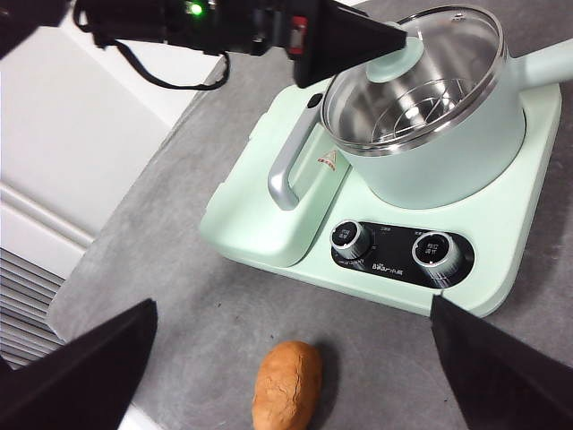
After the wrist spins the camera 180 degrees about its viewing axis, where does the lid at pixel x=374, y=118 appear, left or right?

Left.

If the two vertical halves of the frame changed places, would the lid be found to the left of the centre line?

Yes.

